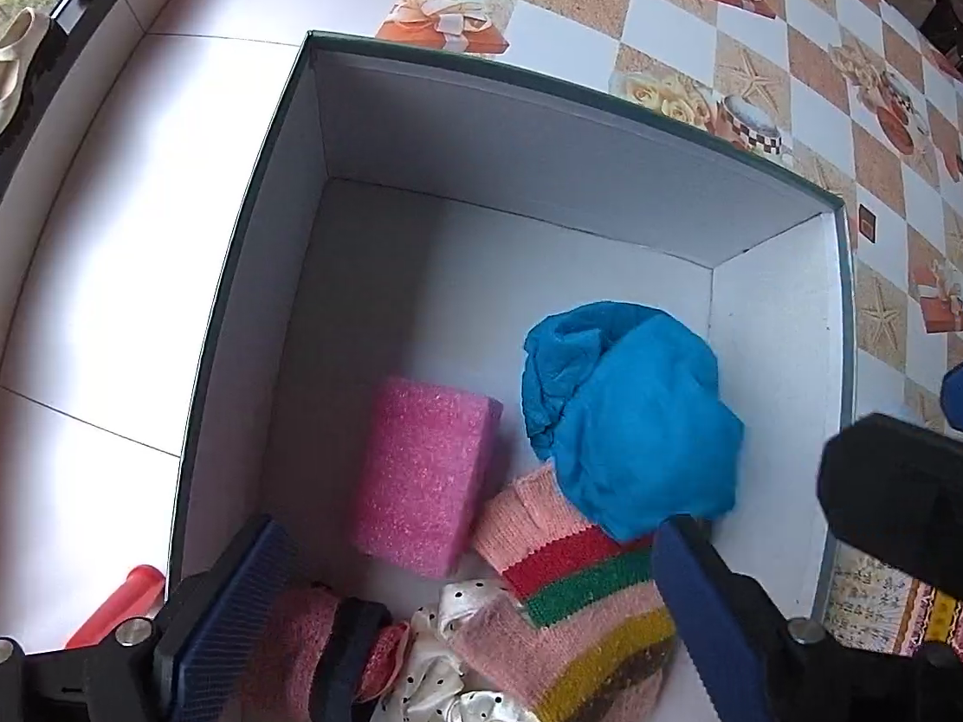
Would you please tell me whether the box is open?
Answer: Yes, the box is open.
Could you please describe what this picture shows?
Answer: An open box with a green rim holds a pink block, a bunched blue cloth, striped knitted fabric and other fabric items, with a gripper's fingers at the edge of the view and a checked, patterned surface beyond the box.
I'd like to know the width of the pink sponge block at pixel 426,473.
Answer: The pink sponge block at pixel 426,473 is approximately 4.6 centimetres in width.
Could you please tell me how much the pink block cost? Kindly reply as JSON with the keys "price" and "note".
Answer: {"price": null, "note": "The price can't be told from the photo."}
